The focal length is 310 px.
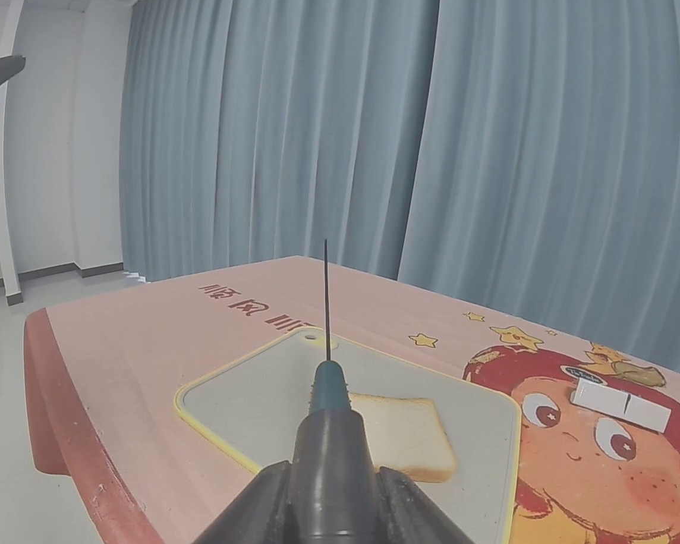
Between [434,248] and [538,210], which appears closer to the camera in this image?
[538,210]

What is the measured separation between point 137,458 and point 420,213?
1.050 metres

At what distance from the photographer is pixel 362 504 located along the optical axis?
0.057 m

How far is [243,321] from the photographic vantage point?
0.379 metres

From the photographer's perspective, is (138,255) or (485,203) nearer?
(485,203)

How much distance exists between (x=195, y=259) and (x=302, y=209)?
1024 mm

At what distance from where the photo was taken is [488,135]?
0.913 metres

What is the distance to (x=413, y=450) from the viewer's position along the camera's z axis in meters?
0.181

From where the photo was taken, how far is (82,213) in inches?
98.48

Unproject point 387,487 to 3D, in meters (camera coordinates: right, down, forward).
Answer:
(0.013, 0.056, 0.068)

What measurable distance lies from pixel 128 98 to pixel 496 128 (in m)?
3.082

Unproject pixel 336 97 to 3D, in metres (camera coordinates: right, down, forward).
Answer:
(-0.013, -0.738, 1.230)

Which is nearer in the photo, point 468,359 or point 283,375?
point 283,375

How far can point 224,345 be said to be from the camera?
1.034 feet

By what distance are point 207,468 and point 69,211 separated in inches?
141.68

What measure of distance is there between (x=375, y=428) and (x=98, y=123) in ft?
11.528

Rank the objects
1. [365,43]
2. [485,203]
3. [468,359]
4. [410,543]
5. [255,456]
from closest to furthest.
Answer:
[410,543], [255,456], [468,359], [485,203], [365,43]

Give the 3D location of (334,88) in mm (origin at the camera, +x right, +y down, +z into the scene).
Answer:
(-20, -781, 1224)

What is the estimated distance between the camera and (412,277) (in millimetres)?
1117

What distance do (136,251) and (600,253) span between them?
3322 millimetres

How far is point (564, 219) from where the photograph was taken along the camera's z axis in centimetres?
83.9

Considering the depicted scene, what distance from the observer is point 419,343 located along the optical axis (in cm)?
37.2

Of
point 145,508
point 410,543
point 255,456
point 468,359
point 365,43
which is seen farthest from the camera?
point 365,43
